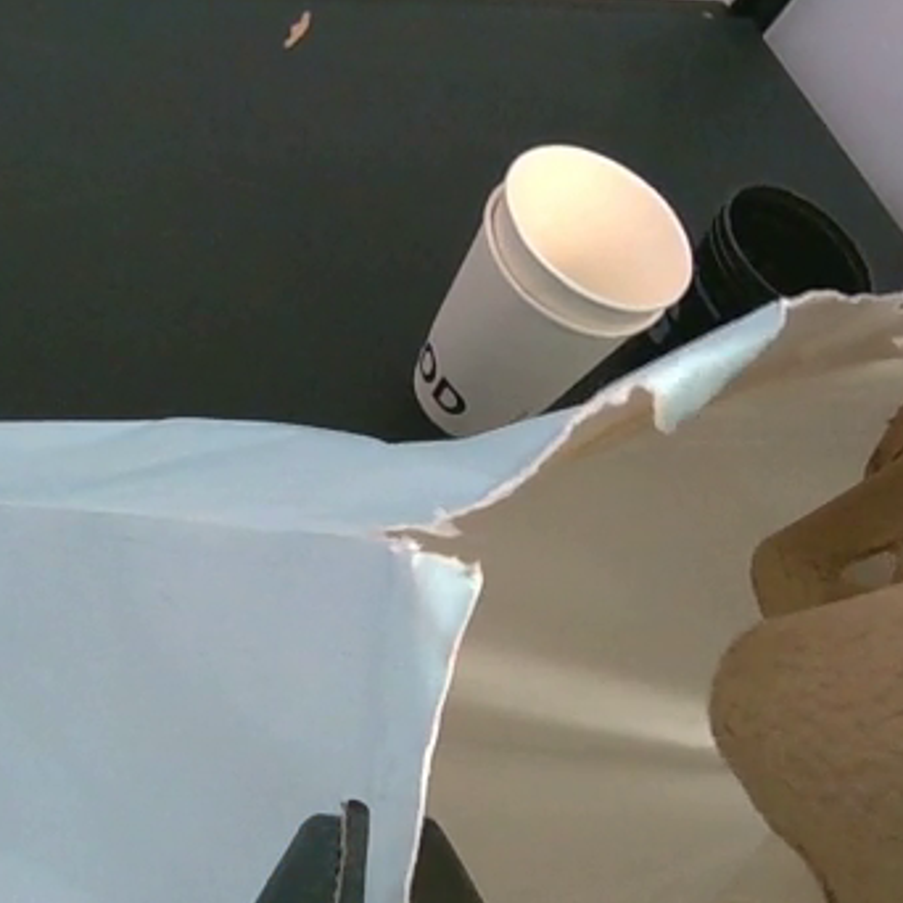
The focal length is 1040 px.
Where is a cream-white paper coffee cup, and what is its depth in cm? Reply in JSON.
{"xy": [516, 357], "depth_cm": 44.5}
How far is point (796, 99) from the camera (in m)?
0.797
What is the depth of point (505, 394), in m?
0.469
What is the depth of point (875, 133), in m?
0.812
